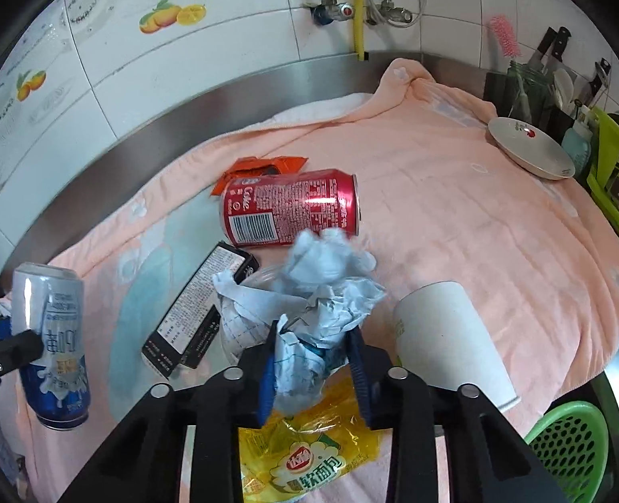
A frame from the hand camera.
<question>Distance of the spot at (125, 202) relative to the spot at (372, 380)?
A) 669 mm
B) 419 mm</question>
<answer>B</answer>
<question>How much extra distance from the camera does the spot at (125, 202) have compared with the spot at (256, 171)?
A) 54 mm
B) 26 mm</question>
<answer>A</answer>
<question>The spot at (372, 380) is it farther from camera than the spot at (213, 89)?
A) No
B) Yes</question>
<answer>A</answer>
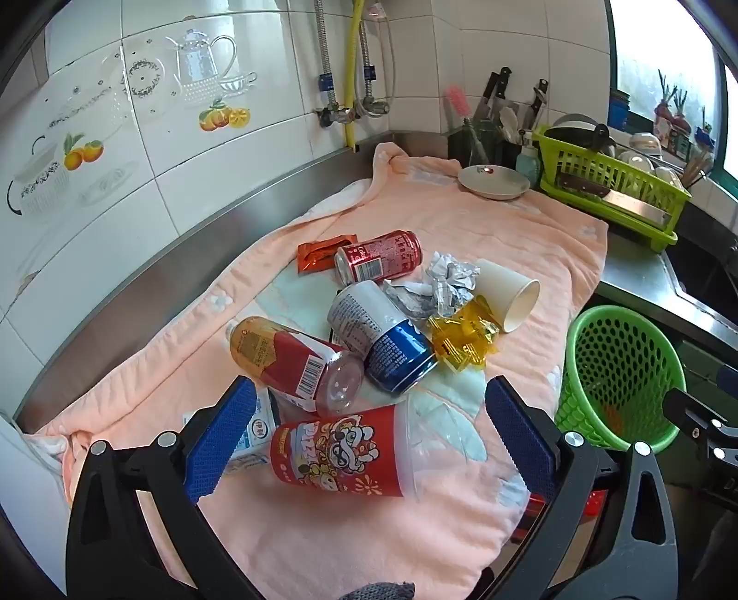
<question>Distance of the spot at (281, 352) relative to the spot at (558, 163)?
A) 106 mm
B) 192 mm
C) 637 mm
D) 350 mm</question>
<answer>C</answer>
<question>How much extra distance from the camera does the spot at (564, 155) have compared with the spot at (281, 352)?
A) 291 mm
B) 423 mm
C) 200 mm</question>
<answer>C</answer>
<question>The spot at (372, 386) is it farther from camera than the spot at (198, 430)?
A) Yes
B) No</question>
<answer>A</answer>
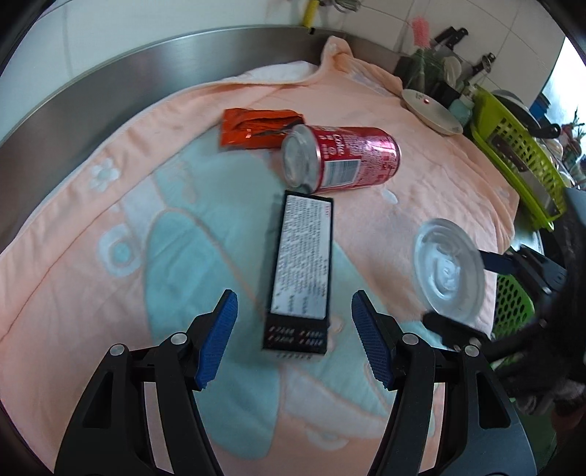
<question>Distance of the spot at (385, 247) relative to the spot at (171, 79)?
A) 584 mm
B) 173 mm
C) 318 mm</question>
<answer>C</answer>
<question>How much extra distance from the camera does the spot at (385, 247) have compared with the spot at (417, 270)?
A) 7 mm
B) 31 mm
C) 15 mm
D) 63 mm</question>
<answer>D</answer>
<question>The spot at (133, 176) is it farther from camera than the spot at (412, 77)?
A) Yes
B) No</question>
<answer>B</answer>
